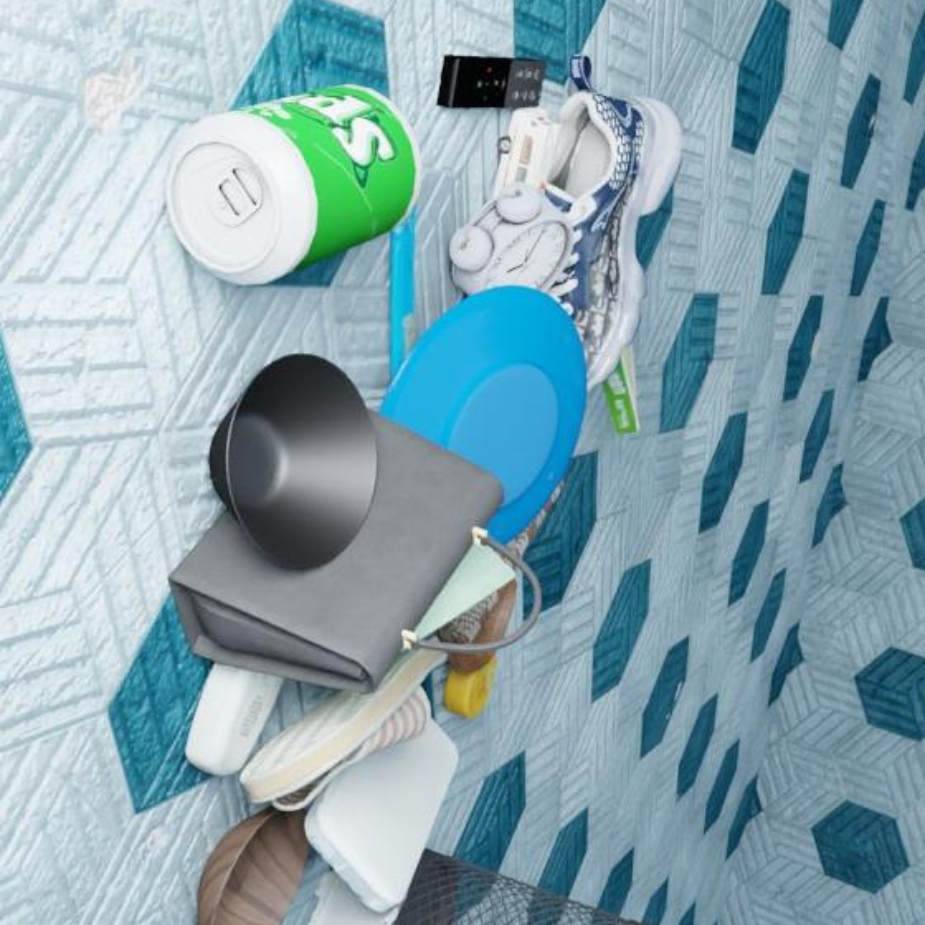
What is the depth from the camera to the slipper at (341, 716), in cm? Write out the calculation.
Opposite edges: (249, 798), (444, 653)
True size across the line of sight ≈ 16.9 cm
Size in the image = √((444 − 249)² + (798 − 653)²) = 243 px
Focal length ≈ 1520 px
Distance = focal length × true size / size in the image = 1520 × 16.9 / 243 = 105.7 cm
